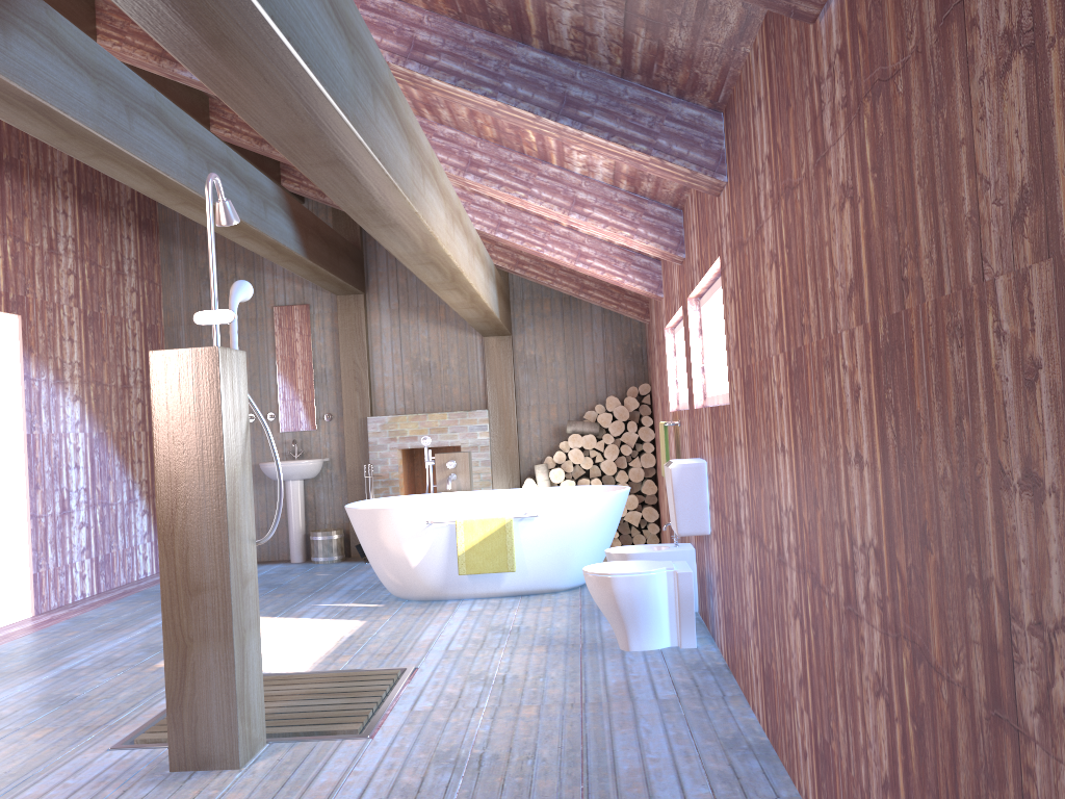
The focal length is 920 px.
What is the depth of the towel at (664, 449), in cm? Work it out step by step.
Endpoints: (660, 421), (663, 476)
True size ≈ 35.3 cm
Apparent size = sqrt((663 - 660)^2 + (476 - 421)^2) = 55 px
Depth = focal length * true size / apparent size = 920 * 35.3 / 55 = 590.5 cm
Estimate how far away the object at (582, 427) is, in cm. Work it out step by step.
Endpoints: (566, 427), (602, 429)
True size ≈ 32.5 cm
Apparent size = sqrt((602 - 566)^2 + (429 - 427)^2) = 36 px
Depth = focal length * true size / apparent size = 920 * 32.5 / 36 = 830.6 cm
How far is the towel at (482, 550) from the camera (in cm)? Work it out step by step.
Endpoints: (456, 545), (514, 545)
True size ≈ 36.7 cm
Apparent size = 514 - 456 = 58 px
Depth = focal length * true size / apparent size = 920 * 36.7 / 58 = 582.1 cm
